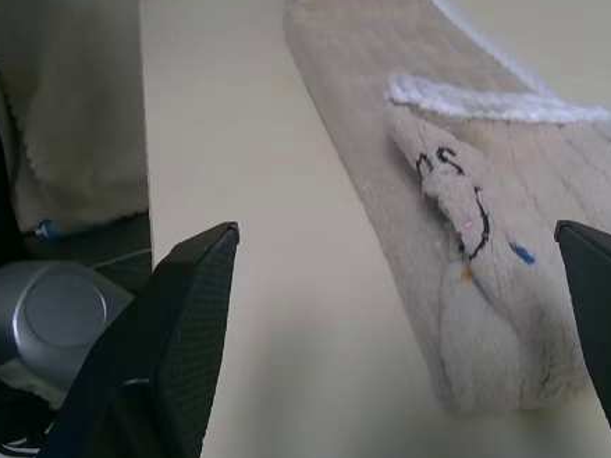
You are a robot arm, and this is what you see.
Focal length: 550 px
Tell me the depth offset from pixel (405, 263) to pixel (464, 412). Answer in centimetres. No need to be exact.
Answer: -4 cm
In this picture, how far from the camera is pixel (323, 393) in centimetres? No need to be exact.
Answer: 19 cm
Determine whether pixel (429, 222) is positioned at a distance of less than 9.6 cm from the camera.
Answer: no
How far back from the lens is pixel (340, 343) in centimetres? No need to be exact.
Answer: 20 cm
